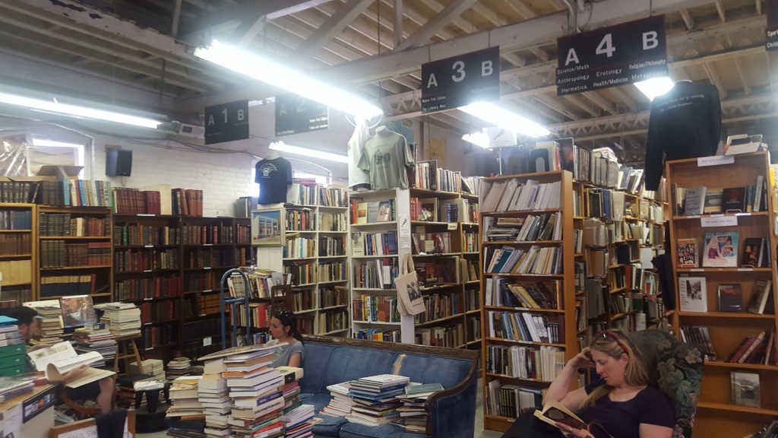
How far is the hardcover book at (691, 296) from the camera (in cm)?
433.6
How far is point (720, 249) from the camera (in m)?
4.270
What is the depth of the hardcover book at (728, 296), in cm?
421.1
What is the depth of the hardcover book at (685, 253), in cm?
436.7
